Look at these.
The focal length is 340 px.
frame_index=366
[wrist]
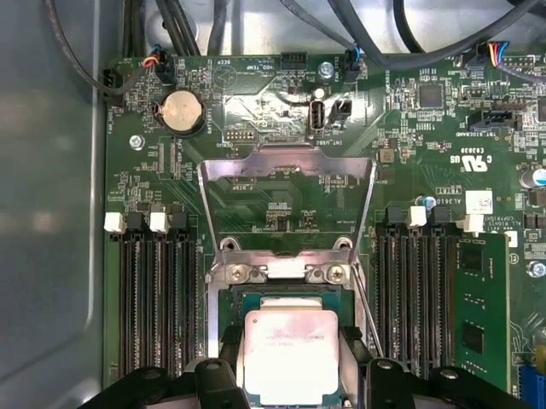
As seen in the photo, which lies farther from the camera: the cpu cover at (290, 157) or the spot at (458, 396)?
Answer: the cpu cover at (290, 157)
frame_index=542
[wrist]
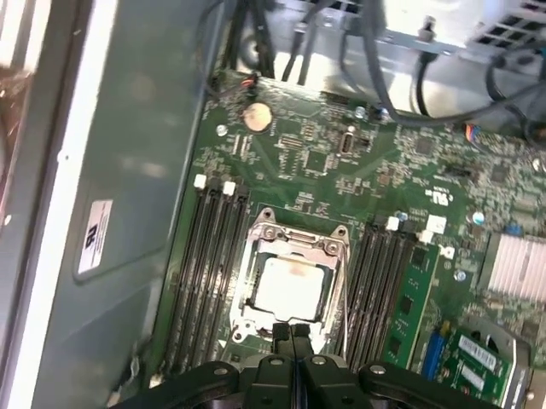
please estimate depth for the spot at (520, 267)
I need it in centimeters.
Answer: 23.6 cm
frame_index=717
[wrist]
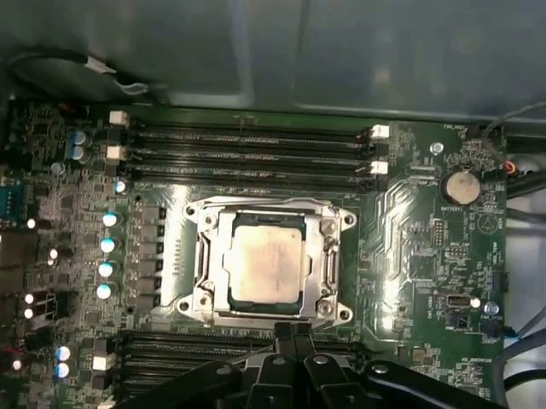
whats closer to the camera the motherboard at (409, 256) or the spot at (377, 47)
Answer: the spot at (377, 47)
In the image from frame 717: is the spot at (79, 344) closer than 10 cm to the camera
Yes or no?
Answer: no
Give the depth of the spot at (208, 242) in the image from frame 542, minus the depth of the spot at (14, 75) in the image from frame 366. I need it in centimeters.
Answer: 13.4 cm
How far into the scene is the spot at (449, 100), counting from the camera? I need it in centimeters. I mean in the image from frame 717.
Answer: 17.8 cm
